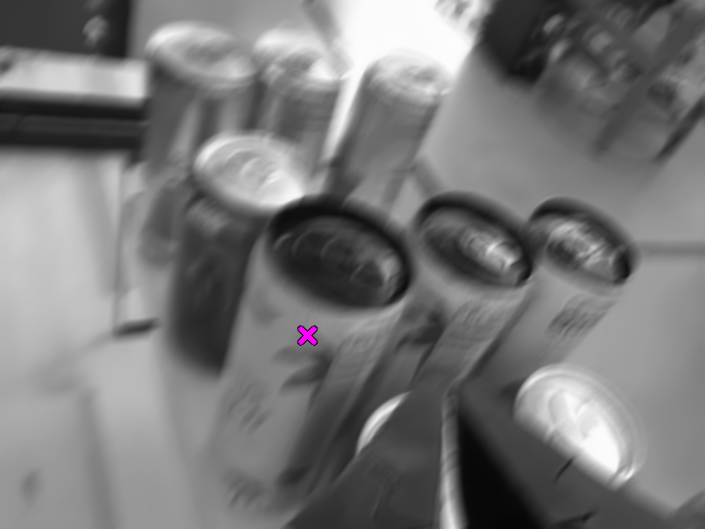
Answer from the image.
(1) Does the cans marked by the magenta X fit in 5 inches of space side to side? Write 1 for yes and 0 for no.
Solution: 1
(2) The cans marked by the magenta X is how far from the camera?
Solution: about 7.9 inches
